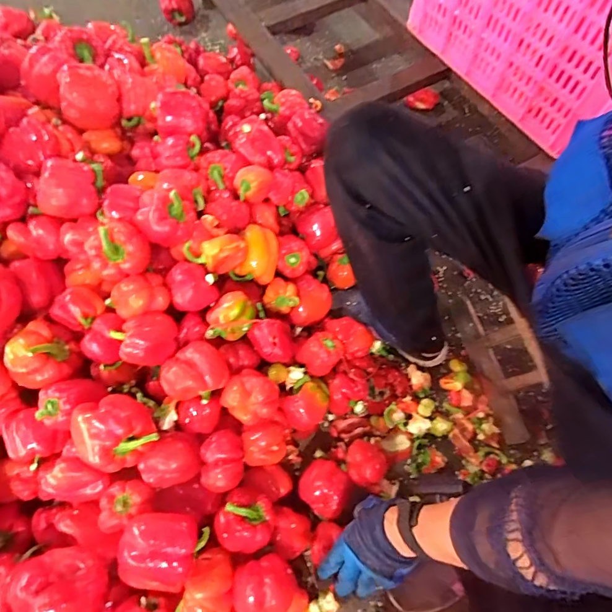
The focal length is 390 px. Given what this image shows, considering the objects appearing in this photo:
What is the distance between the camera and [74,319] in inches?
23.21

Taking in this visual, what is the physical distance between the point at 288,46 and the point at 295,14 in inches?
3.90

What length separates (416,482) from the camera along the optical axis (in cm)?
64.3

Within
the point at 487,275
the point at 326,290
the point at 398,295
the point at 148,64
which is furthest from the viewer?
the point at 148,64

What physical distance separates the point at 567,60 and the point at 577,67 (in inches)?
0.86

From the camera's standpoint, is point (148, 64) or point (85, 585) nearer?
point (85, 585)

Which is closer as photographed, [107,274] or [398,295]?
[107,274]

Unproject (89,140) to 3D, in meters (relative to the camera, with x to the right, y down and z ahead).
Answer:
(-0.397, -0.303, 0.719)

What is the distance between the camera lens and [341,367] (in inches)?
26.35

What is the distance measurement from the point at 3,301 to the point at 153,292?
0.196 meters

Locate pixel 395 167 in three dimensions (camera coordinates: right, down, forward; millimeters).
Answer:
(101, -156, 441)

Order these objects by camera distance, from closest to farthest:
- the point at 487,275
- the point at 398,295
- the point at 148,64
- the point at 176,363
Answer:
1. the point at 487,275
2. the point at 176,363
3. the point at 398,295
4. the point at 148,64

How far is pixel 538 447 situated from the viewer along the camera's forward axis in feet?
2.209

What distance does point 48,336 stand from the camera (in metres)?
0.559

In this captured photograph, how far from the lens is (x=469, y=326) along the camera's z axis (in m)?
0.735

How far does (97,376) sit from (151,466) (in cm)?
17.0

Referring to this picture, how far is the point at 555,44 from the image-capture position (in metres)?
0.675

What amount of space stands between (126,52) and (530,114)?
2.715ft

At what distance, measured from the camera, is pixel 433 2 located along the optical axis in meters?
0.863

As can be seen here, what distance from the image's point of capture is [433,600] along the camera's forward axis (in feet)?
1.880

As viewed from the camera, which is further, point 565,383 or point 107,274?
point 107,274

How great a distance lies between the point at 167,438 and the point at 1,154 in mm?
510

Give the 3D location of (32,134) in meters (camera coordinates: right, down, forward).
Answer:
(-0.457, -0.287, 0.656)
